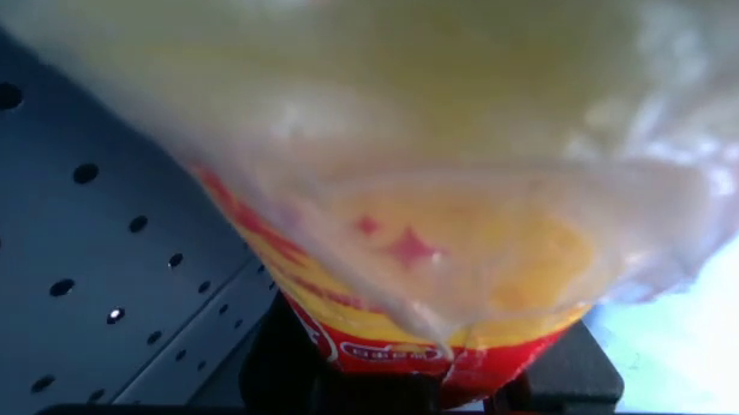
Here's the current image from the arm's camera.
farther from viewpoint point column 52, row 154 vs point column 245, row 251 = point column 245, row 251
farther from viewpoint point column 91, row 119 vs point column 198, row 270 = point column 198, row 270
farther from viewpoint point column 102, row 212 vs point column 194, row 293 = point column 194, row 293
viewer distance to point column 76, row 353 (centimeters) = 11.9
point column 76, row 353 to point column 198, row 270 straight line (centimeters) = 4.4
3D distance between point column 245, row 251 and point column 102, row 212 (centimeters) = 7.0
